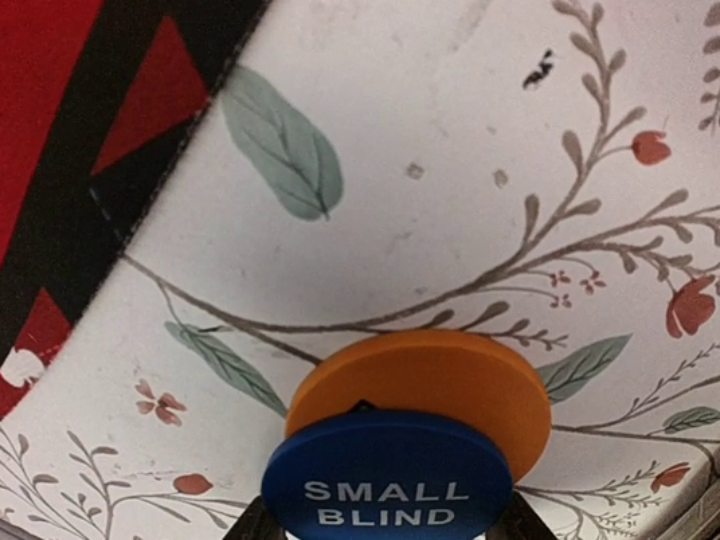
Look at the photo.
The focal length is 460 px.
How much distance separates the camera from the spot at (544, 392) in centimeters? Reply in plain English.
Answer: Roughly 7.2 centimetres.
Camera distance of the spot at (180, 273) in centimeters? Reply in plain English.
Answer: Roughly 6.5 centimetres.
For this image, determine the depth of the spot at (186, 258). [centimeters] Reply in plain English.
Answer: The spot at (186, 258) sits about 6.4 centimetres away.
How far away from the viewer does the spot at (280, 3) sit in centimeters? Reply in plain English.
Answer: It's 4.7 centimetres away.
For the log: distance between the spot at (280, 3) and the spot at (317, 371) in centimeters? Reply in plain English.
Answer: They're about 5.3 centimetres apart.
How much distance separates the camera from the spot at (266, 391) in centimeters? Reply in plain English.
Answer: Roughly 7.6 centimetres from the viewpoint.
